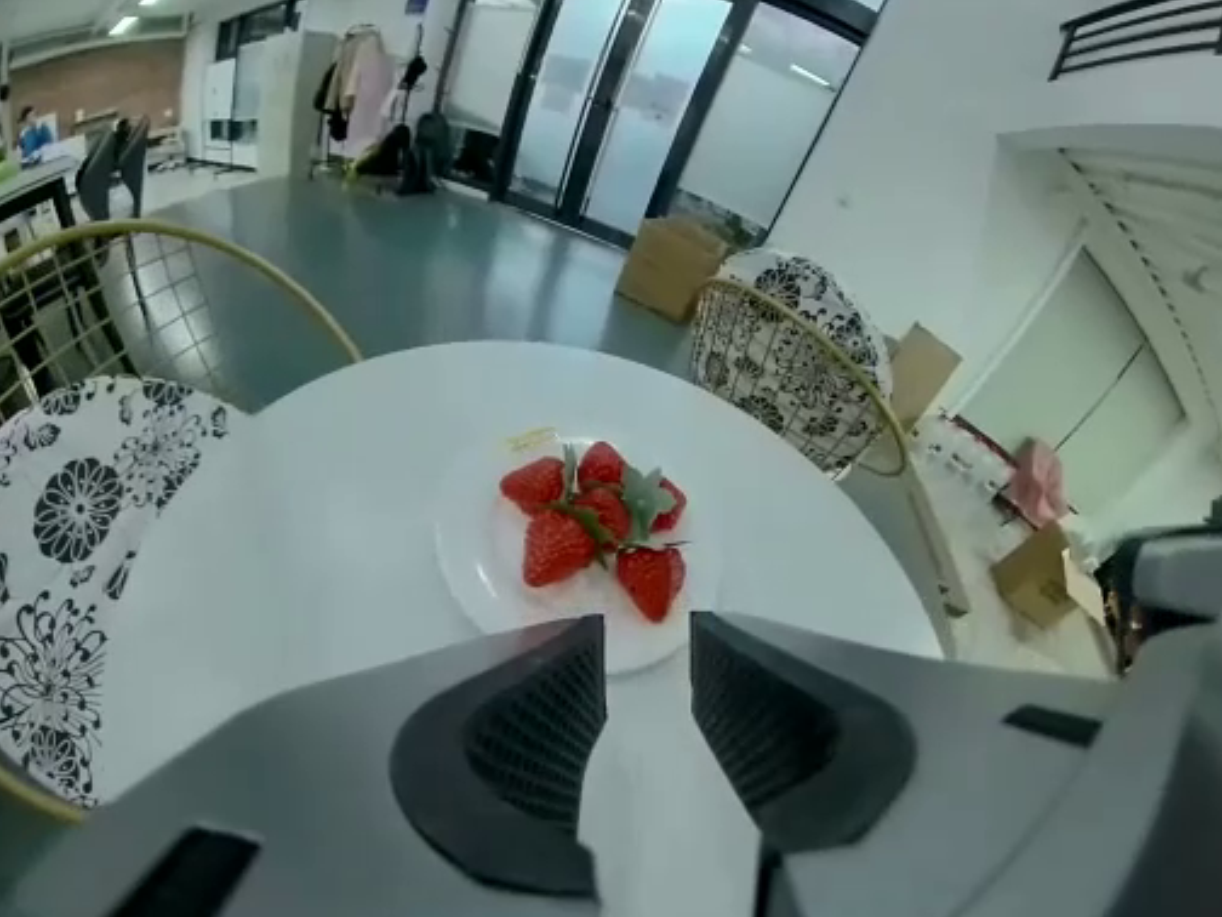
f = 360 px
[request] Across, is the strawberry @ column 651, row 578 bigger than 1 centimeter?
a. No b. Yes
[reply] b. Yes
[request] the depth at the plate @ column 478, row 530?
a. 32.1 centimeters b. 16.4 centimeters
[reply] b. 16.4 centimeters
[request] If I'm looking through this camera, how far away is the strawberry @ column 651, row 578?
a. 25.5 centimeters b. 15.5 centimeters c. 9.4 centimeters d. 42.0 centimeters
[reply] b. 15.5 centimeters
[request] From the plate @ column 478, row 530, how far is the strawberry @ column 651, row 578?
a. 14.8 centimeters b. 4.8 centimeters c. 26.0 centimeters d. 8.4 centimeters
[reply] d. 8.4 centimeters
